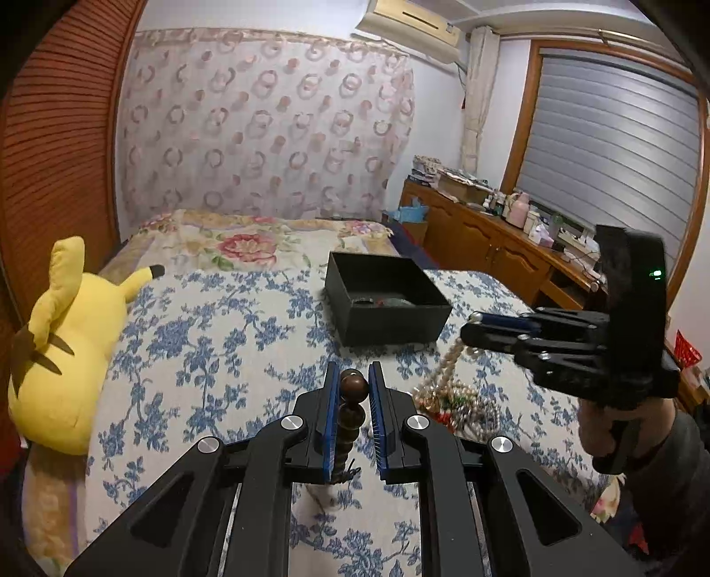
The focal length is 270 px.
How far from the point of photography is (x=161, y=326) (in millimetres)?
263

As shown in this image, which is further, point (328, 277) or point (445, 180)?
point (445, 180)

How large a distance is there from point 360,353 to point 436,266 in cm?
107.3

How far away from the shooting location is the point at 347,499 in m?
0.17

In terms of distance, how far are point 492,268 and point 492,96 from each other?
5.164 ft

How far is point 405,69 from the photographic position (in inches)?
63.31

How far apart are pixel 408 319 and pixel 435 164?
89.49 inches

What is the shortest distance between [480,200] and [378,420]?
2.03 metres

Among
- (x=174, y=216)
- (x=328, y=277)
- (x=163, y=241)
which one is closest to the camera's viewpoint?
(x=328, y=277)

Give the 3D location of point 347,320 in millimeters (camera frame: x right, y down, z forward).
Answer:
(-8, 19, 287)

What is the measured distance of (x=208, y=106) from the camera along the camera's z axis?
134.6cm

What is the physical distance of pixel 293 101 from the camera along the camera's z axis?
5.140 ft

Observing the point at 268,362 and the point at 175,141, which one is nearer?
the point at 268,362

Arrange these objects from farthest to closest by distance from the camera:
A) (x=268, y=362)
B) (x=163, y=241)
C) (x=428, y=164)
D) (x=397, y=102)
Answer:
(x=428, y=164) > (x=397, y=102) > (x=163, y=241) > (x=268, y=362)

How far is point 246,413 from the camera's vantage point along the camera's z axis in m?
0.21

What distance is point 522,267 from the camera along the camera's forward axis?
1.31 m

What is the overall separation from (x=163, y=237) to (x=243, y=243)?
1.242 ft

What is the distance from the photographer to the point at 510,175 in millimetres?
1698

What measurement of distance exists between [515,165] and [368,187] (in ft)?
4.06

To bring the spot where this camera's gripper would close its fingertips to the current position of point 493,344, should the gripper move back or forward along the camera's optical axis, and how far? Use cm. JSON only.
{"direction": "forward", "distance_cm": 4.6}

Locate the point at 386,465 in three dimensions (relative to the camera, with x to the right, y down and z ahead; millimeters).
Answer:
(9, 46, 67)

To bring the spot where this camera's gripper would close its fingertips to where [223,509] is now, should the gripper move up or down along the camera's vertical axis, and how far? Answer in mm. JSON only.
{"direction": "down", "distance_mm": 21}

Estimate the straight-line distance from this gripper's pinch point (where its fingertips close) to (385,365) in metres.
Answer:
0.17

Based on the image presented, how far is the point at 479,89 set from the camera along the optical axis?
1.58 m

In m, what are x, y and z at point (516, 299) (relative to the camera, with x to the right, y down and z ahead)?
(0.346, -0.005, 0.511)

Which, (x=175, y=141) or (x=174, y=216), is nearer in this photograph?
(x=174, y=216)

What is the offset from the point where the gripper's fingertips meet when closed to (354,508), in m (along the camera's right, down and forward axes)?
(0.000, 0.117, 0.029)
